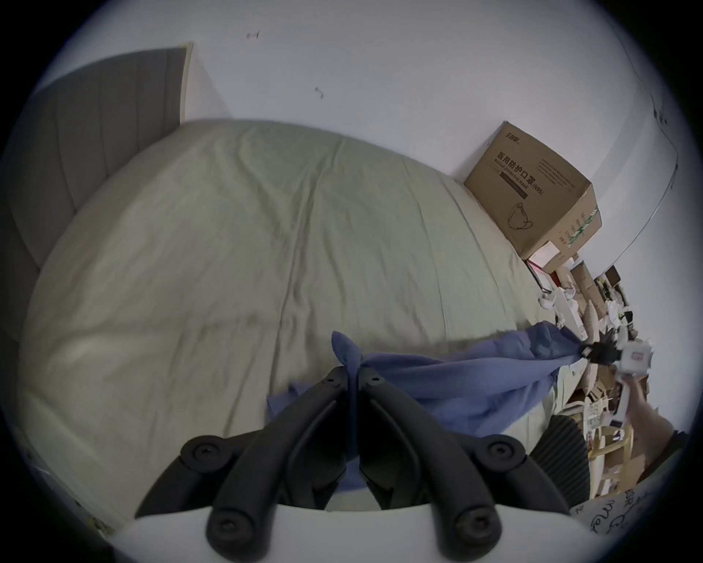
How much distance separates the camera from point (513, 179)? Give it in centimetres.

73.7 centimetres

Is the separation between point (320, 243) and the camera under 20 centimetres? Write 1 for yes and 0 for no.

0

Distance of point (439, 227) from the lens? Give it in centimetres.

50.6 centimetres

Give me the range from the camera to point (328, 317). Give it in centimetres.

25.1 centimetres

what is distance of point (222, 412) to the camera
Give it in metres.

0.148 metres

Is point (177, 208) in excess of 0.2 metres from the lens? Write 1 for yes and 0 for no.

1

